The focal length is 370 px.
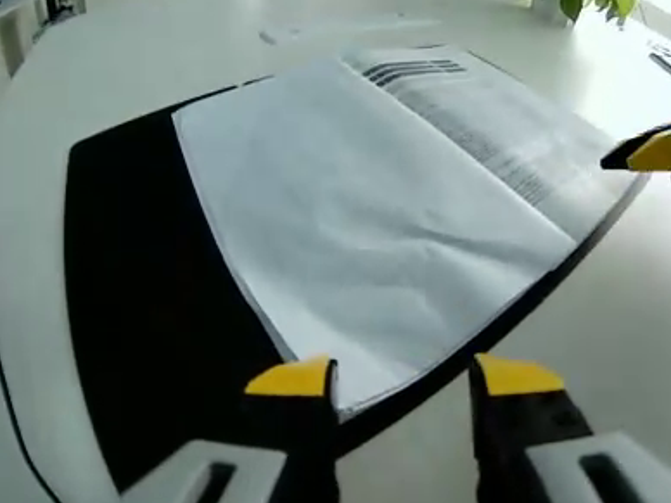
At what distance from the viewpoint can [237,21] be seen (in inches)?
18.51

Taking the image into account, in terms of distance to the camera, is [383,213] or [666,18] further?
[666,18]

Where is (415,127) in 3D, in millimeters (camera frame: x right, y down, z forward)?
(64, -101, 278)

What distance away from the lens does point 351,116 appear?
0.948 ft

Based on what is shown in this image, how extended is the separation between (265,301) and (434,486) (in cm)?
12.3

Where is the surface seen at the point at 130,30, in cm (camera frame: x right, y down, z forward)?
(-38.3, -35.5, 47.9)

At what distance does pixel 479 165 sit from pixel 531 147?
0.065 m

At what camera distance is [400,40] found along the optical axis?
42.7 centimetres

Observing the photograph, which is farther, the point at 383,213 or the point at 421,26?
the point at 421,26

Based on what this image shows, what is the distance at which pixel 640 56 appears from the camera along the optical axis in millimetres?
580

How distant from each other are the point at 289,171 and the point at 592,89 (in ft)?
1.466

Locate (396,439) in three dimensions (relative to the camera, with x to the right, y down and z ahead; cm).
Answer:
(2.4, 8.7, 15.0)

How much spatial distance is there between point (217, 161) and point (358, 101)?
0.446 feet

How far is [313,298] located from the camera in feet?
0.629

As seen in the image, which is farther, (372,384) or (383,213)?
(383,213)

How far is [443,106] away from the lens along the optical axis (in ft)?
0.982

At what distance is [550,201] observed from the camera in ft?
0.744

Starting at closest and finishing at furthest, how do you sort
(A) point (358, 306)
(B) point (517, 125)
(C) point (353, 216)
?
(A) point (358, 306)
(C) point (353, 216)
(B) point (517, 125)

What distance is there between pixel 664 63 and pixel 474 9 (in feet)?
1.879

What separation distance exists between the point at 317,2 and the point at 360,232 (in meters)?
0.543

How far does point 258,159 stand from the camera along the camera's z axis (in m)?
0.260

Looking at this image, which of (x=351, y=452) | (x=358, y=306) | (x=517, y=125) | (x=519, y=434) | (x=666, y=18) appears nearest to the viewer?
(x=519, y=434)

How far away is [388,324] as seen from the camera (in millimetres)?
182
